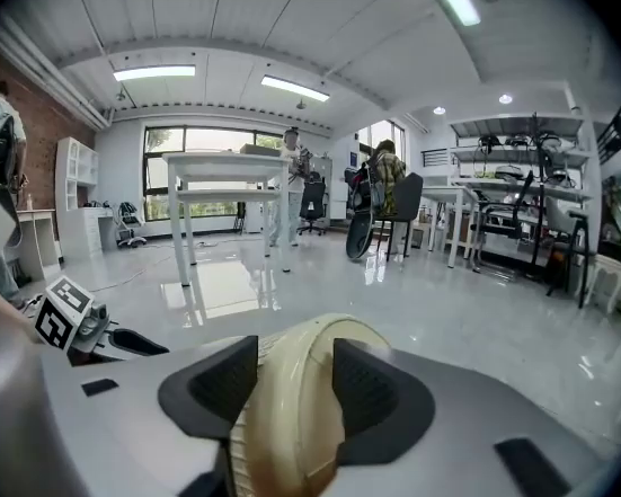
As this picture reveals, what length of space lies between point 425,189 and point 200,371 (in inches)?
83.48

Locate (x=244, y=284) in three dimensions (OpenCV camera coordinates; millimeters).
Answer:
(-407, 221, 978)

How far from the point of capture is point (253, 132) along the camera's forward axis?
3.790m

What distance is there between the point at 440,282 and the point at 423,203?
346.22 inches

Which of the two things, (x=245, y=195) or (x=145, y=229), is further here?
(x=145, y=229)

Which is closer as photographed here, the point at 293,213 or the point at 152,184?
the point at 293,213

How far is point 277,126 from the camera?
3895 mm

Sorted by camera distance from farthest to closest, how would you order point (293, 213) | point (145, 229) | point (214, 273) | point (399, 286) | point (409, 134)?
1. point (409, 134)
2. point (145, 229)
3. point (293, 213)
4. point (214, 273)
5. point (399, 286)

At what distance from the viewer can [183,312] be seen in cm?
61.8

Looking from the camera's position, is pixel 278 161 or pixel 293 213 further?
pixel 293 213

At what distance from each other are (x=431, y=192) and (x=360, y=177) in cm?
77.5

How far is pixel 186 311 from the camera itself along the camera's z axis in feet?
2.075

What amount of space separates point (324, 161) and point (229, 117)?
2.571m

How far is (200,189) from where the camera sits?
899 mm

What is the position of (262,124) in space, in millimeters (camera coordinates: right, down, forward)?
(-1160, -3147, 3671)

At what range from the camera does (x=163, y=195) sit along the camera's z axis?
3.032 m

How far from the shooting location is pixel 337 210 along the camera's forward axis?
4595 mm

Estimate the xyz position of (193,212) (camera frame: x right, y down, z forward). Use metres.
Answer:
(-2.739, -0.884, 3.445)

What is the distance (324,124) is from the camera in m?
4.189

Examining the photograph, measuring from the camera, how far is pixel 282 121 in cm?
372.6

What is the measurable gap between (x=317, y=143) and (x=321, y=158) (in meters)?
0.789

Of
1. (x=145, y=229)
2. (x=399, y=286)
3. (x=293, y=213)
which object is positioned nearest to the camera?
(x=399, y=286)

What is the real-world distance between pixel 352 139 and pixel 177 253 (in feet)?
19.705
